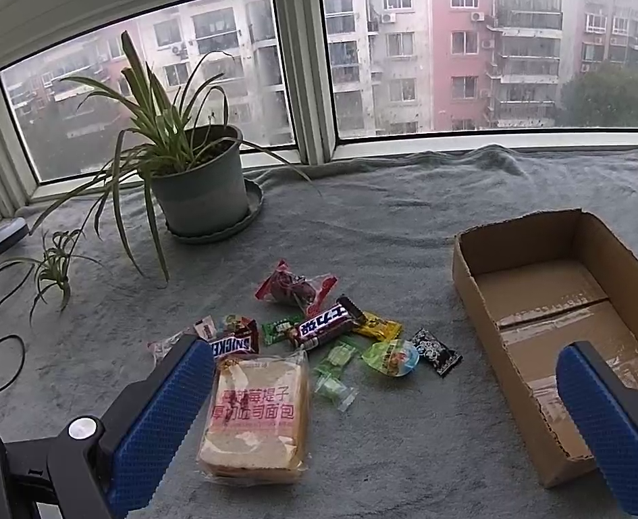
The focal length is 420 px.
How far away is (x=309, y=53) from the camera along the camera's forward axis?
550mm

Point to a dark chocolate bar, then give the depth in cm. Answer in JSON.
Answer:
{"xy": [327, 324], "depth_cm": 40.0}

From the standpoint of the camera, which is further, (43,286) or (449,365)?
(43,286)

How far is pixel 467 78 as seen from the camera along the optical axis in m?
0.590

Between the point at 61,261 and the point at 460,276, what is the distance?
54.6 cm

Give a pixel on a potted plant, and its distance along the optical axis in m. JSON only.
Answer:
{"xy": [201, 188], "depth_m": 0.510}

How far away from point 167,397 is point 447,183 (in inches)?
21.99

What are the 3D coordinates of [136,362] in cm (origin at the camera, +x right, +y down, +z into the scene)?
(-20.4, 11.5, 42.0)

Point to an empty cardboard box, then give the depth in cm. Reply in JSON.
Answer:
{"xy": [576, 330], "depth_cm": 34.8}

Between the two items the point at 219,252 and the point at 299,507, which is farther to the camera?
the point at 219,252

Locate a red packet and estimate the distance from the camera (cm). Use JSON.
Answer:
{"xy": [296, 288], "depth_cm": 43.0}

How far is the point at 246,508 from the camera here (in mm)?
288

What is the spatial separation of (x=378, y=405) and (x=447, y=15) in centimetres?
54.4

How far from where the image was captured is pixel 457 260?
1.259 feet

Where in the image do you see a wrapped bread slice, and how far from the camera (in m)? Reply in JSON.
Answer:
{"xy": [256, 415], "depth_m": 0.317}

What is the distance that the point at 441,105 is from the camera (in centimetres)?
62.8

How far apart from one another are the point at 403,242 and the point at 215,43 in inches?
17.02

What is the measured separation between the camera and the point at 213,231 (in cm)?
55.9

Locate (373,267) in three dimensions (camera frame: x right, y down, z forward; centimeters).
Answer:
(6.3, 0.9, 47.7)

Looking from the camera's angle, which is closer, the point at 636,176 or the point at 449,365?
the point at 449,365

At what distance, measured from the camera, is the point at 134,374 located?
408 mm

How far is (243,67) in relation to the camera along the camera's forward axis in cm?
61.3
